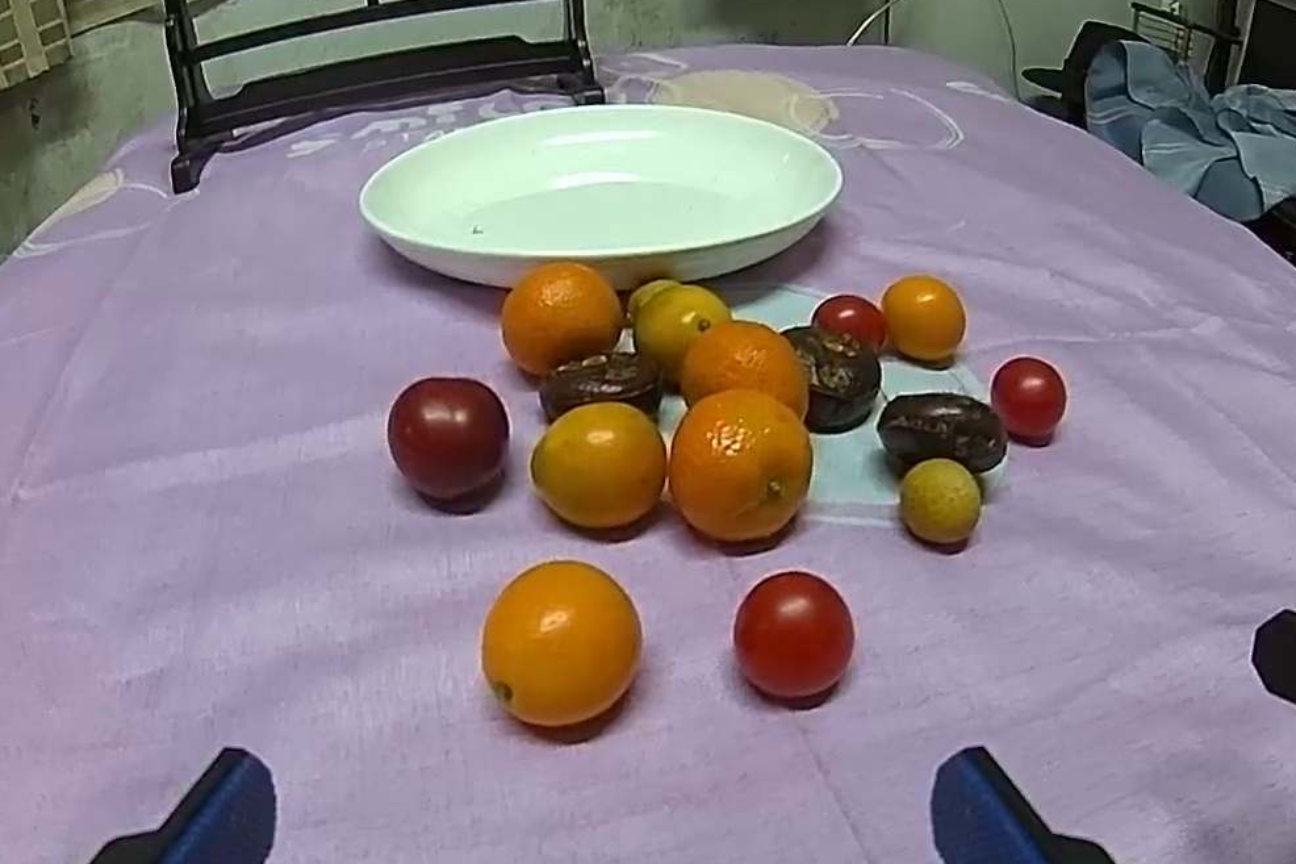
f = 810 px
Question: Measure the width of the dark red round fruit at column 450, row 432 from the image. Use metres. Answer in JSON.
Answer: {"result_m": 0.037}

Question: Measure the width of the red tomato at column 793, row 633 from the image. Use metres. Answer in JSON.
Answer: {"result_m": 0.029}

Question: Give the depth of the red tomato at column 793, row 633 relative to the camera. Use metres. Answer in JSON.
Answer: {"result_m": 0.182}

